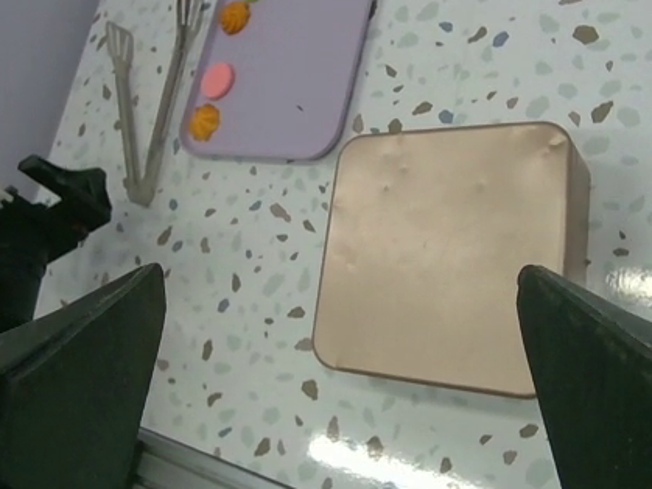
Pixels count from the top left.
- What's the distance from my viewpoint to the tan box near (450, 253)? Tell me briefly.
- The distance between the lens and the tan box near (450, 253) is 42.0 cm.
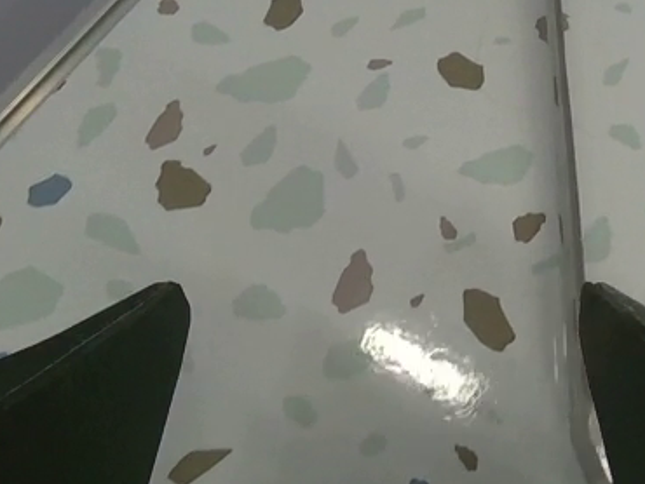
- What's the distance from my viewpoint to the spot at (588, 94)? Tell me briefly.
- The distance between the lens and the spot at (588, 94) is 22.3 cm.
